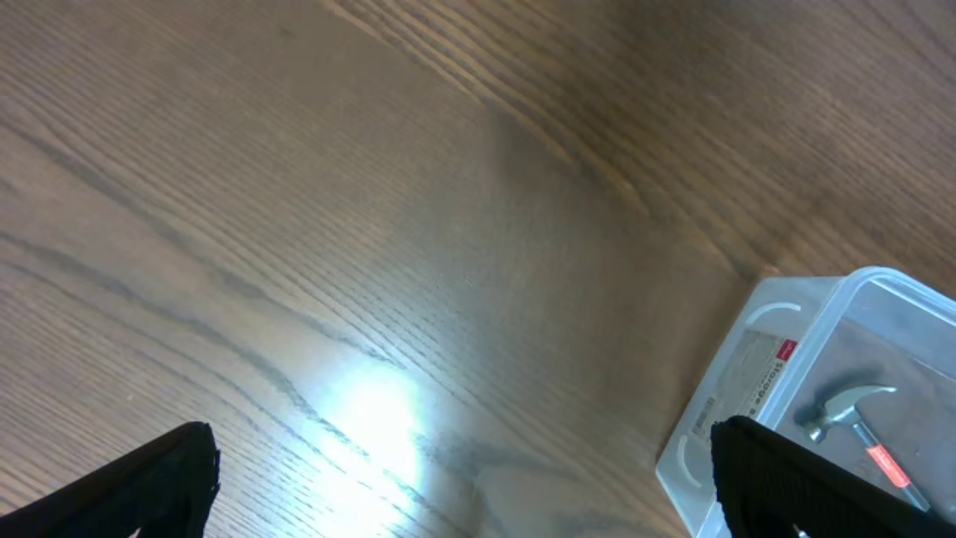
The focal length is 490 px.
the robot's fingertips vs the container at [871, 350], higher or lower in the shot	lower
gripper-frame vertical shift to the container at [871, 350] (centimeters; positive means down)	12.9
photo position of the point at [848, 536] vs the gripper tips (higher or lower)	lower
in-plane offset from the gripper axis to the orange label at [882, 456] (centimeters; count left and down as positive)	[-28.1, 19.3]
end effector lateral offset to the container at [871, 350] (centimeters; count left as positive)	-27.7
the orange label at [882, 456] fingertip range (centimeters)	38.3
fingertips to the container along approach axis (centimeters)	21.1
